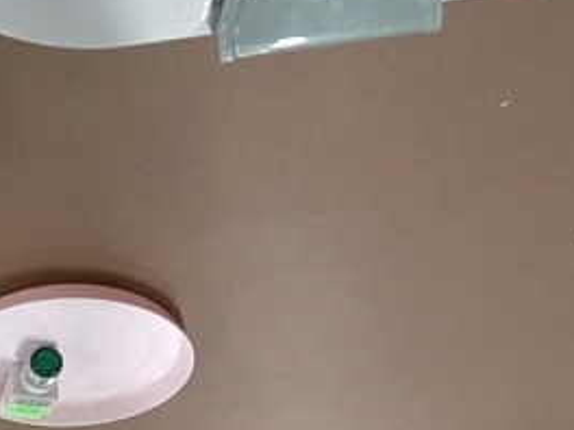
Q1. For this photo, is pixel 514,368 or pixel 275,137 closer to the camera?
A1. Pixel 275,137

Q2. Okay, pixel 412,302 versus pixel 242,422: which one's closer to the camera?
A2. Pixel 412,302

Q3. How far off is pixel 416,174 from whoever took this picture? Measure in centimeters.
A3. 53.3 centimetres

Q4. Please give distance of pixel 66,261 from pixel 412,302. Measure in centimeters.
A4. 26.4 centimetres

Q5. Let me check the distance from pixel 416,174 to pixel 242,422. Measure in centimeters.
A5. 33.1 centimetres

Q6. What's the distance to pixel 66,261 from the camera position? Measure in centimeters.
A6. 54.0 centimetres

